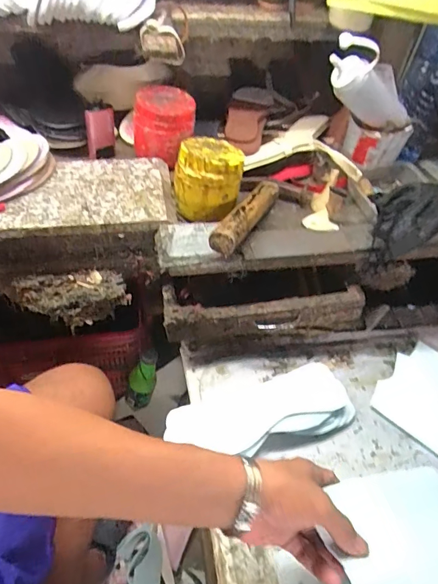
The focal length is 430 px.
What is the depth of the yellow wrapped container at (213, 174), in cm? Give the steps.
Opposite edges: (208, 137), (208, 221)
Real span ≈ 12.4 cm
Span in the image = 221 − 137 = 84 px
Distance from the camera = focal length × real span / span in the image = 430 × 12.4 / 84 = 63.5 cm
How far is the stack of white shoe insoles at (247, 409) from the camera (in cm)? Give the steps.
Opposite edges: (163, 438), (342, 383)
Real span ≈ 25.5 cm
Span in the image = √((342 − 163)² + (438 − 383)²) = 187 px
Distance from the camera = focal length × real span / span in the image = 430 × 25.5 / 187 = 58.6 cm
